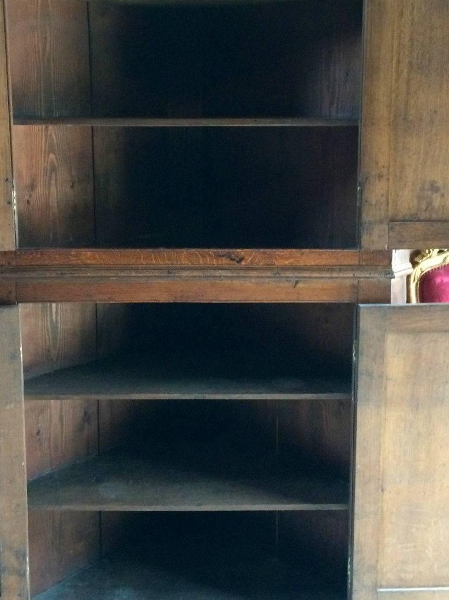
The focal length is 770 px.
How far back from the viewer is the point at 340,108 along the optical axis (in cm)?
184

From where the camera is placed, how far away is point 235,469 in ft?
6.70

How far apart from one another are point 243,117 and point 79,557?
1.26 metres

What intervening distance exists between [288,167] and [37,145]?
648mm

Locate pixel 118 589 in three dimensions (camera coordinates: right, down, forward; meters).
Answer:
(-0.27, 0.73, 1.99)

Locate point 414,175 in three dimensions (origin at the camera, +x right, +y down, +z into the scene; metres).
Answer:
(0.40, -0.26, 1.63)

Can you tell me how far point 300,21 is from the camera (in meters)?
1.92

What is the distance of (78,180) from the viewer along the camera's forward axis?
6.38ft

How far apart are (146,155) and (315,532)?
1105 mm

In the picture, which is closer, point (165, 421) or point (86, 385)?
point (86, 385)

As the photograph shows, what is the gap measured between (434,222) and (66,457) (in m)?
1.13

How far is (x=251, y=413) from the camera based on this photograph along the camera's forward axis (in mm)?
2208

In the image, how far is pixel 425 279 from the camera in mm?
2180

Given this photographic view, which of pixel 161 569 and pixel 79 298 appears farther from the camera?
pixel 161 569

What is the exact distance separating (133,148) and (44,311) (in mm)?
501

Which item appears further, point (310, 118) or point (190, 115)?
point (190, 115)

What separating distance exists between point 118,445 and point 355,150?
1.05m

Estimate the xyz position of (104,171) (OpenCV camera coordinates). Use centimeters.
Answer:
(-32, -34, 201)

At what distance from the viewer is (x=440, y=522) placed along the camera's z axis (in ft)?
5.93

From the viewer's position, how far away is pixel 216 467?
205 centimetres

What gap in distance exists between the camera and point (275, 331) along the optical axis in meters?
2.14
